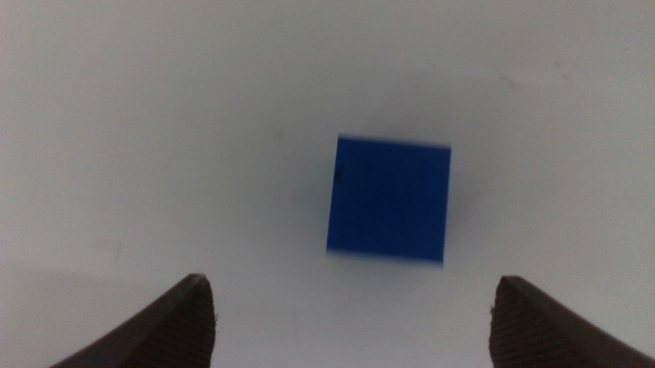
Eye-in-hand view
[request] gripper pushed 20 cm where it points... still short of the blue cube at (390, 185)? True or false?
[reply] false
[request] Distance and direction, both horizontal and vertical, from the gripper's aim to the blue cube at (390, 185) (centimeters)?
[reply] right by 2.1 cm, up by 0.3 cm
